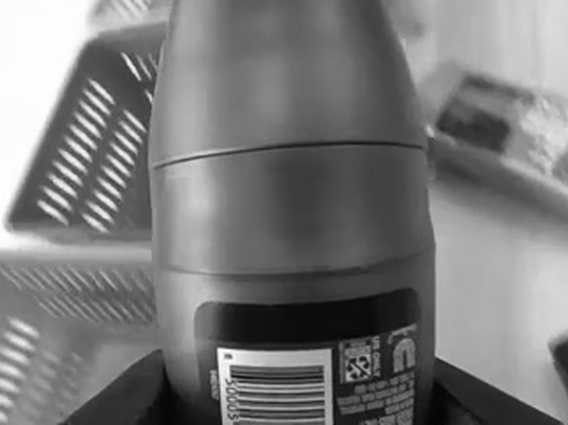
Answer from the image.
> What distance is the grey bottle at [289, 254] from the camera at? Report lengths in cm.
7.3 cm
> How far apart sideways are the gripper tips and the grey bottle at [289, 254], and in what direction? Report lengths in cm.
0.4 cm left
